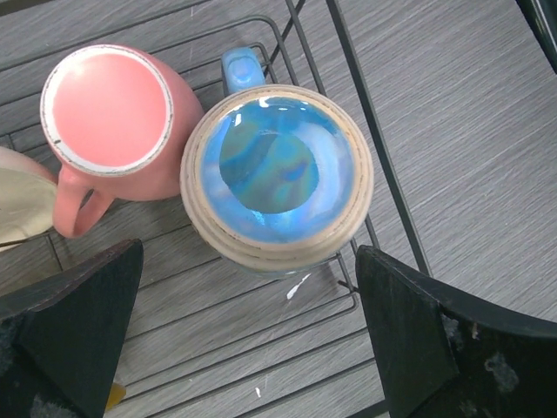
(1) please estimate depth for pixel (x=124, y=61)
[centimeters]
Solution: Roughly 15.9 centimeters.
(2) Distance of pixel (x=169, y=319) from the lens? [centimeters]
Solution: Looks like 28.6 centimeters.
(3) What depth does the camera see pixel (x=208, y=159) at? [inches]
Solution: I'd estimate 6.2 inches.
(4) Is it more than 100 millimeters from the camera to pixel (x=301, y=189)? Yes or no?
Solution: yes
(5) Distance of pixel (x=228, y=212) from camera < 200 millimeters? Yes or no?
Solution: yes
